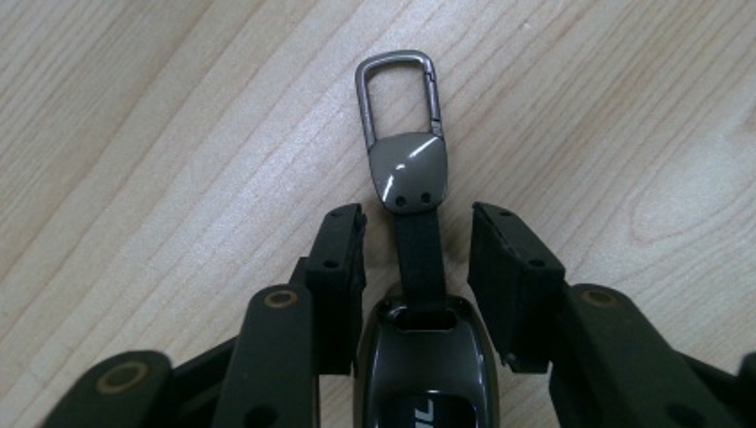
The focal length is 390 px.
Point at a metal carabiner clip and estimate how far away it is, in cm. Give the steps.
Position in the image: (407, 157)
Endpoints: (391, 51), (413, 211)
Size in the image = √((413 − 391)² + (211 − 51)²) = 162 px
Actual size ≈ 4.3 cm
Depth = focal length × actual size / size in the image = 390 × 4.3 / 162 = 10.4 cm
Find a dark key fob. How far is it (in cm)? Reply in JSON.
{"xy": [427, 378], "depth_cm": 10.2}
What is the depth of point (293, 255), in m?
0.117
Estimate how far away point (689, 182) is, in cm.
10.9
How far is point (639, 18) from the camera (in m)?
0.103
